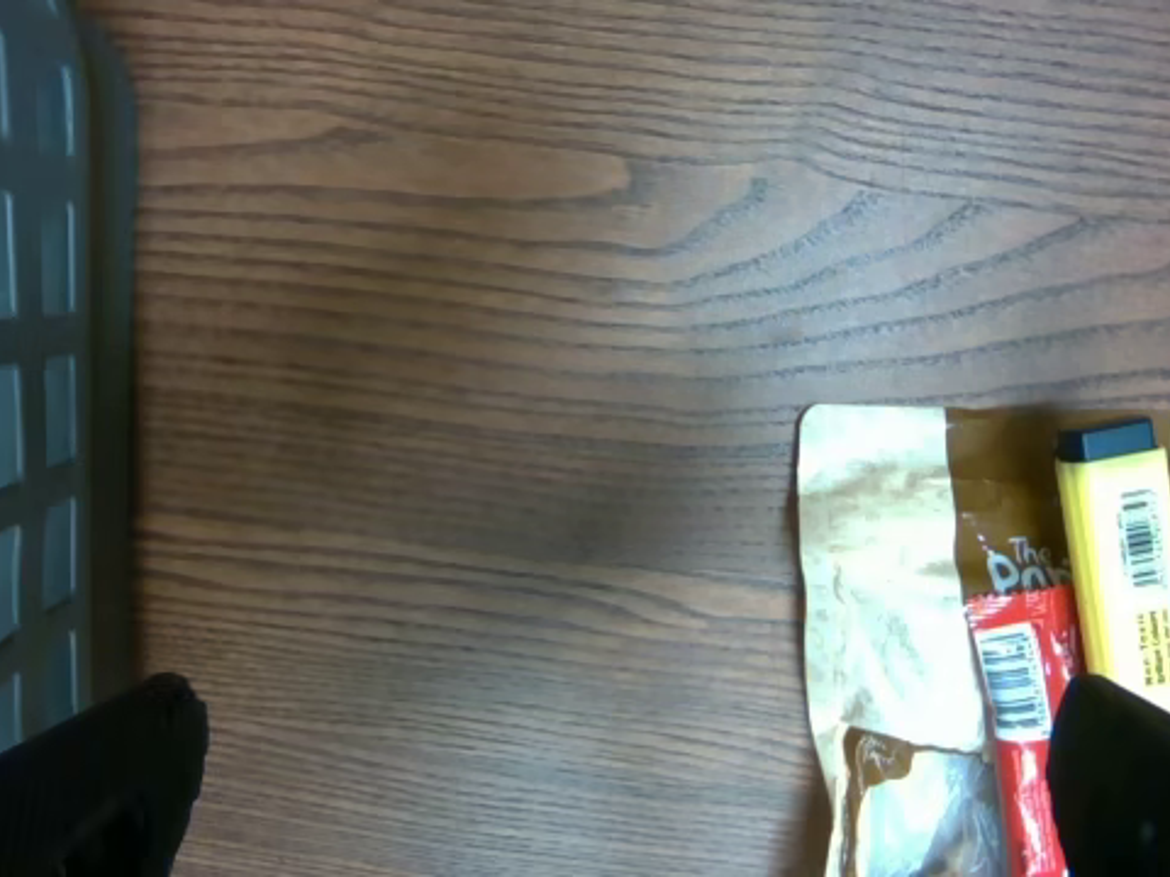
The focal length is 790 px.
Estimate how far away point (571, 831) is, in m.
0.27
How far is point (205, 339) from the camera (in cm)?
24.0
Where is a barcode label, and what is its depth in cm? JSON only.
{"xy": [1139, 503], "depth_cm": 20.3}
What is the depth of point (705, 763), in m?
0.26
